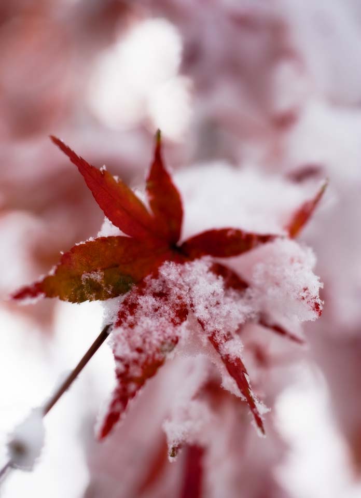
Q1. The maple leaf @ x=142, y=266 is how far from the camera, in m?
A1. 0.103m

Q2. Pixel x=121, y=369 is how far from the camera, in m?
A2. 0.090m

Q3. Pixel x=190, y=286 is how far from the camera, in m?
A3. 0.102m

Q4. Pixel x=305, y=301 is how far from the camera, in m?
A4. 0.099m

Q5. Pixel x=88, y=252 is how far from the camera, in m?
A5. 0.096m

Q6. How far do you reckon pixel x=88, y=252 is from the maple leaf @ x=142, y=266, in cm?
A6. 1.2cm

